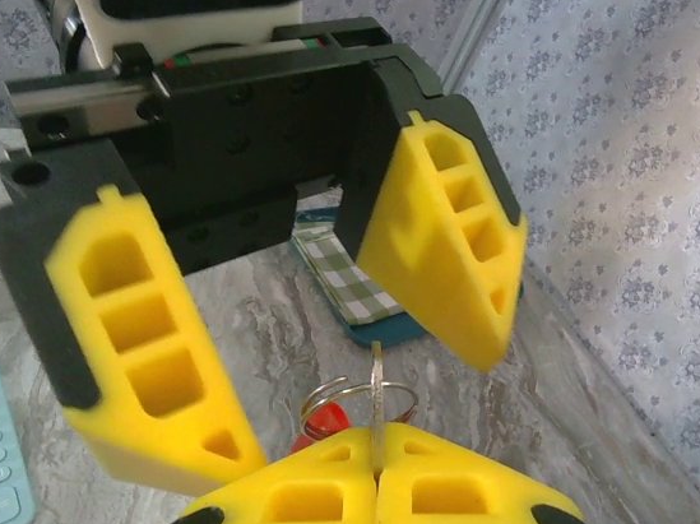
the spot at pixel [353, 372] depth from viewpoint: 530 millimeters
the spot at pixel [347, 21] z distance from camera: 143 millimeters
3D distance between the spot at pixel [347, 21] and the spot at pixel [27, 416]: 411 millimeters
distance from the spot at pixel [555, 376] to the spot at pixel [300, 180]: 574 millimeters
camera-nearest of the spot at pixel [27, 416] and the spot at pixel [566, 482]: the spot at pixel [27, 416]
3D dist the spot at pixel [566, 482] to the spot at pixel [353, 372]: 258 millimeters
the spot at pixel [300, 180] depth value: 155 millimeters
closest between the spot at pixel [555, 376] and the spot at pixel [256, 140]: the spot at pixel [256, 140]
